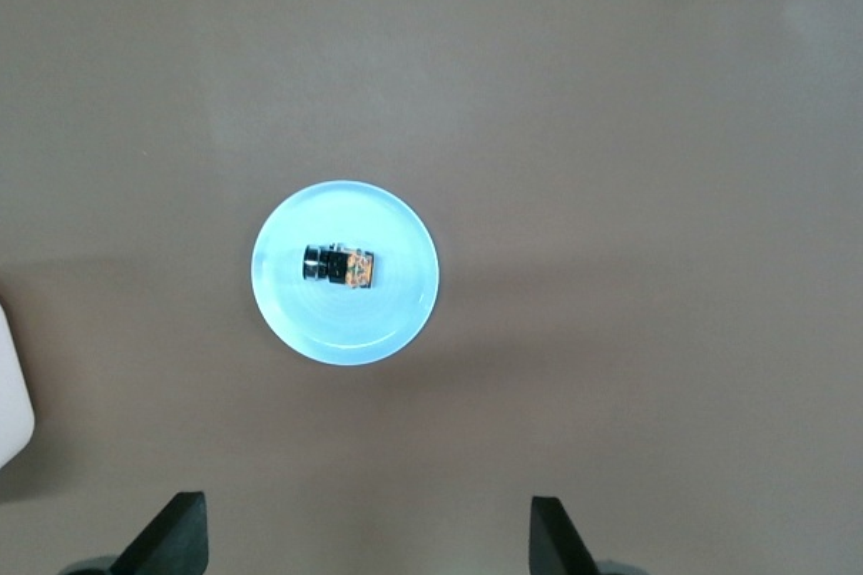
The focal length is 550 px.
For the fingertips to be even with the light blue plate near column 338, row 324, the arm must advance 0.415 m.
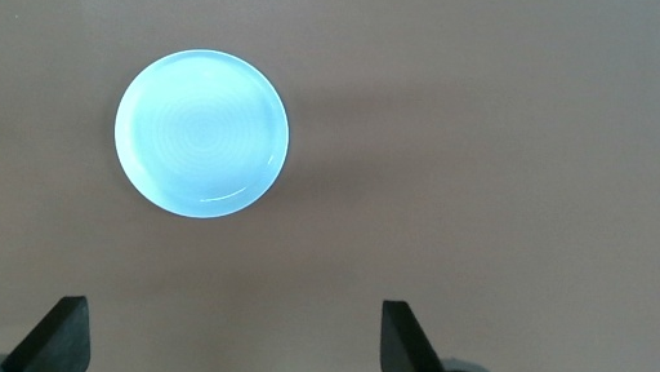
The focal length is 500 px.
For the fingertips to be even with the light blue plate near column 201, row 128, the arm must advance 0.391 m.
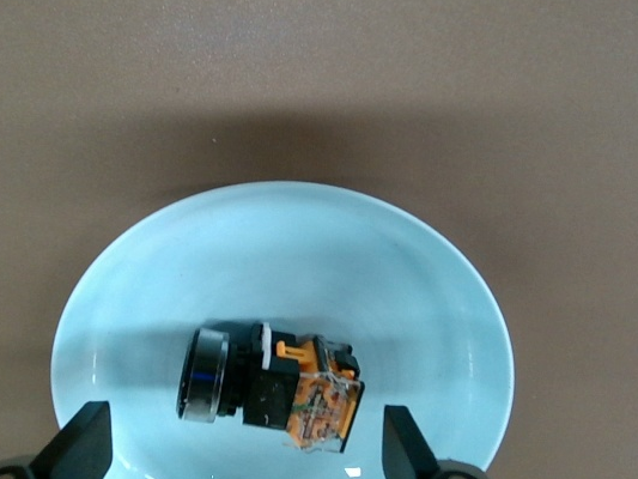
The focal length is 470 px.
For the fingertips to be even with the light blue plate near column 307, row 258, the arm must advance 0.026 m.
